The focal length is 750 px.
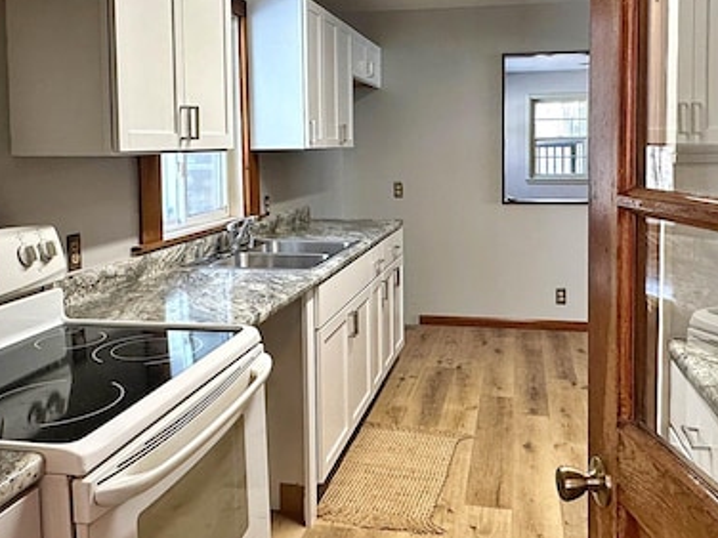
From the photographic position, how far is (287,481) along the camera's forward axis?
2.80 metres

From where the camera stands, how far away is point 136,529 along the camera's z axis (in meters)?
1.28

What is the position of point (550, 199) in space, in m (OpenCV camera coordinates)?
(1.36, -0.50, 5.27)

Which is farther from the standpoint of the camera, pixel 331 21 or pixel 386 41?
pixel 386 41

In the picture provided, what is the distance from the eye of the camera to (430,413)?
383cm

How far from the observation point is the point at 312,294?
106 inches

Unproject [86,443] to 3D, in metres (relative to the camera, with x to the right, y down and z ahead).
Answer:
(-0.42, 0.27, 1.19)

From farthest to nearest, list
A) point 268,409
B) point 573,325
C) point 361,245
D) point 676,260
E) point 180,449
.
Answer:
point 573,325
point 361,245
point 268,409
point 180,449
point 676,260

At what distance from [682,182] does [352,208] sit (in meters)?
4.82

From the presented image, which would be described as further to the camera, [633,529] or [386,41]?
[386,41]

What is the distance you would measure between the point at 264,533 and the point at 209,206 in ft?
6.22

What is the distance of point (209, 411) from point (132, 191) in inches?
55.0

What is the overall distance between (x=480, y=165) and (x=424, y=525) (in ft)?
10.4

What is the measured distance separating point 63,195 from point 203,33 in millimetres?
690

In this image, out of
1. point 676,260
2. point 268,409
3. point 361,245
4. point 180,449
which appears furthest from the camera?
point 361,245

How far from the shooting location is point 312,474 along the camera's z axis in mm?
2751

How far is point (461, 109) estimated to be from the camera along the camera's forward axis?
17.5ft

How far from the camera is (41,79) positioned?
1.98 meters

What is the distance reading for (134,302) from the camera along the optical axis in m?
2.32

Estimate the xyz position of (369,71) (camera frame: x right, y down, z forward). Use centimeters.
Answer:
(7, -134, 500)

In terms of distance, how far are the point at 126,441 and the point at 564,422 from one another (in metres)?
2.83

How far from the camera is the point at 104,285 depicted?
2469 mm

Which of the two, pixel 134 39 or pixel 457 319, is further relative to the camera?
pixel 457 319
